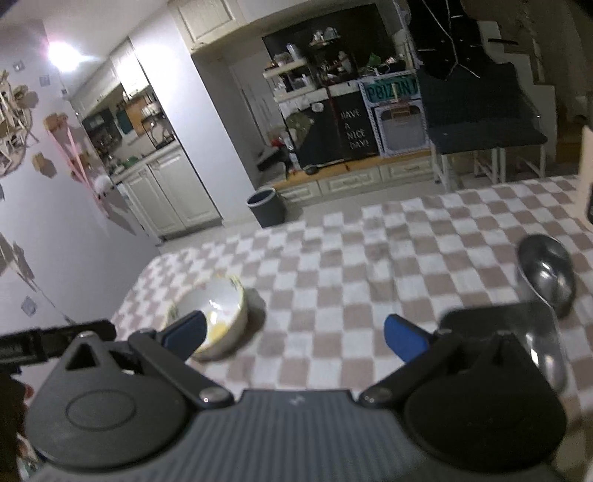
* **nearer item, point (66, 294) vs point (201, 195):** point (66, 294)
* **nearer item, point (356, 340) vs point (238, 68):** point (356, 340)
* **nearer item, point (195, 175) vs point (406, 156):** point (406, 156)
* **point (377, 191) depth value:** 2.05 meters
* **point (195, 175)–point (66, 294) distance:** 1.73 meters
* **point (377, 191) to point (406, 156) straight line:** 0.36 meters
